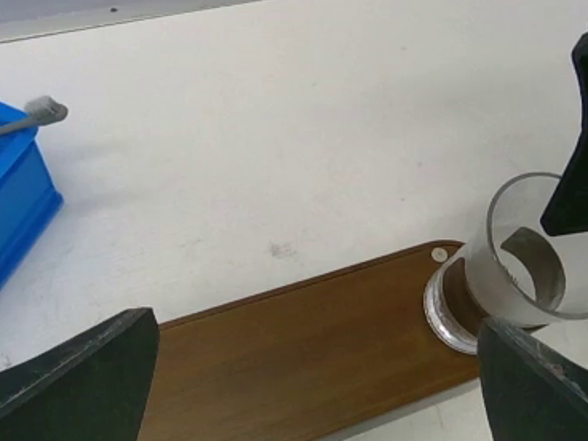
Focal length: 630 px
- distance camera to the spot at pixel (307, 288): 41.9 cm
- the spot at pixel (392, 176)-the spot at pixel (26, 143) closer to camera: the spot at pixel (26, 143)
- sensor-to-spot at pixel (107, 400) distance: 12.1 cm
- lens-to-spot at pixel (27, 350) distance: 41.1 cm
- the spot at pixel (582, 146) range from camera: 30.0 cm
- lens-to-spot at pixel (456, 205) distance: 49.4 cm
- true distance the spot at pixel (392, 176) to the spot at pixel (456, 205): 5.6 cm
